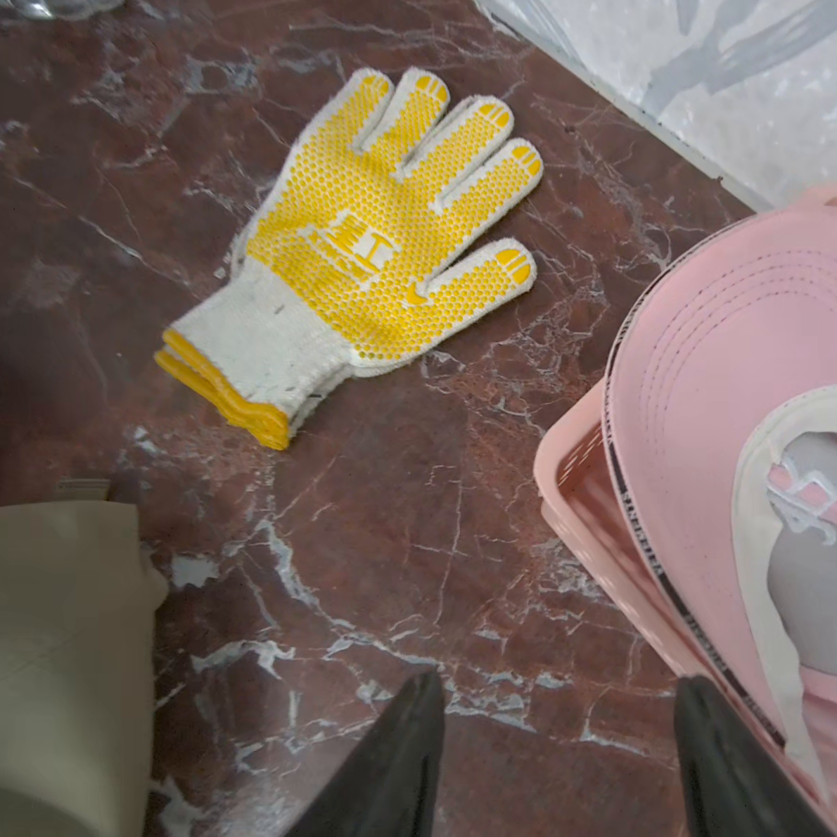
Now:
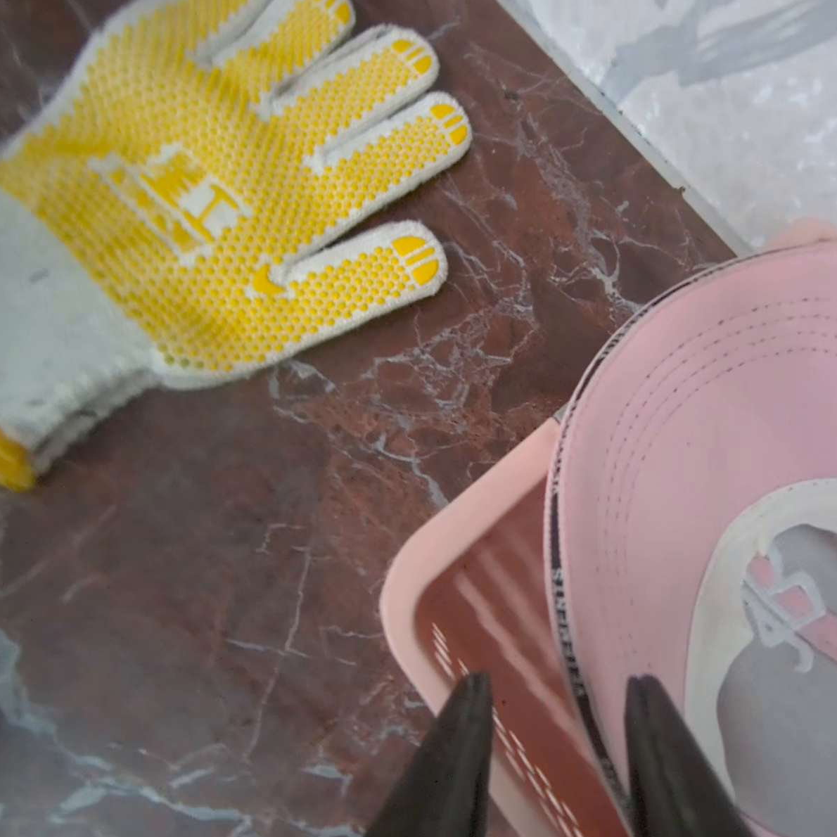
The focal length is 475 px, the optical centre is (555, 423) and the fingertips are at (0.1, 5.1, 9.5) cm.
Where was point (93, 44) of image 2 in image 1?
[293, 152]
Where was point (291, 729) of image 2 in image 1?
[463, 605]
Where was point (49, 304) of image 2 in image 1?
[288, 326]
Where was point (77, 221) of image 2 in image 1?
[295, 271]
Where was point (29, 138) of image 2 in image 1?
[260, 222]
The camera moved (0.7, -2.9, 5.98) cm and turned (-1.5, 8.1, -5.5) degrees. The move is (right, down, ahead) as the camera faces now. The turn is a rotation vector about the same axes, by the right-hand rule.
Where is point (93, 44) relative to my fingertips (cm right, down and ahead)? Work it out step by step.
In image 1: (293, 152)
Lens distortion: small
Corrected for the turn = (293, 152) rotated by (1.5, -8.1, 5.5) degrees = (224, 79)
Disparity in x = 224 - 93 = 131 px
Pixels from centre = 224 - 555 = -331 px
Depth = (focal length * move right - pixels from centre * move ahead) / disparity = (475 * 0.7 - (-331) * 5.98) / 131 = (332.5 - (-1979.38)) / 131 = 2311.88 / 131 = 17.6 cm
Right of the camera ~ -17.2 cm
Down from the camera ~ -13.2 cm
From the fingertips = (right, down, depth) - fingertips = (-17.2, -13.2, 17.6) - (0.1, 5.1, 9.5) = (-17.3, -18.3, 8.1) cm
Between the fingers? no
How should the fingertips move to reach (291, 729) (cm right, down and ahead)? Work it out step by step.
In image 1: (463, 605)
Lens distortion: small
Corrected for the turn = (463, 605) rotated by (1.5, -8.1, 5.5) degrees = (375, 585)
Disparity in y = 585 - 729 = -144 px
Pixels from centre = 585 - 423 = 162 px
Depth = (focal length * move down - pixels from centre * move ahead) / disparity = (475 * (-2.9) - 162 * 5.98) / (-144) = (-1377.5 - 968.76) / (-144) = -2346.26 / (-144) = 16.3 cm
Right of the camera ~ -9.1 cm
Down from the camera ~ 9.8 cm
From the fingertips = (right, down, depth) - fingertips = (-9.1, 9.8, 16.3) - (0.1, 5.1, 9.5) = (-9.2, 4.7, 6.8) cm
Between the fingers? no
